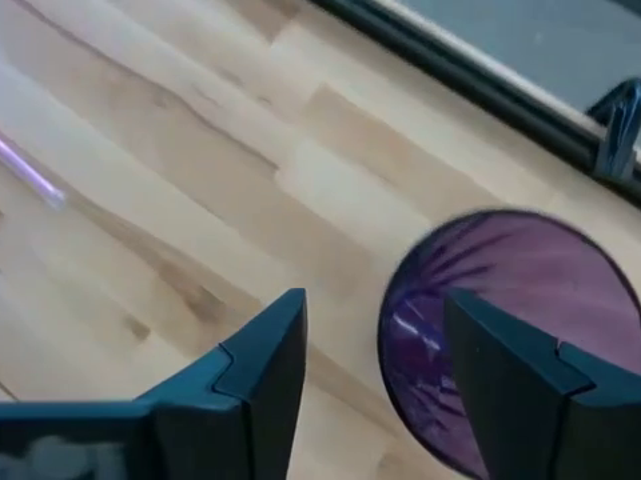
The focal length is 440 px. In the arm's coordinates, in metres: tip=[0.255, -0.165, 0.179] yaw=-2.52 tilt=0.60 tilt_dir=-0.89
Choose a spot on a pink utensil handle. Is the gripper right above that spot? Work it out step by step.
Pink utensil handle: at (8, 158)
Where the gripper would land: (371, 331)
Error right in the image ≈ -0.268 m
Error up in the image ≈ 0.126 m
Image right, in the arm's axes = (cos(yaw), sin(yaw)) = (cos(-2.52), sin(-2.52)) = (-0.813, -0.582)
Image up, in the arm's axes = (-sin(yaw), cos(yaw)) = (0.582, -0.813)
Move = error right × image right + error up × image up = -0.268 × (-0.813, -0.582) + 0.126 × (0.582, -0.813) = (0.291, 0.054) m
Target = tip + move = (0.255, -0.165) + (0.291, 0.054) = (0.546, -0.111) m
Length of the move = √(0.291² + 0.054²) = 0.296 m
Lined up (within 0.02 m)? 0.296 ≥ 0.02, so no
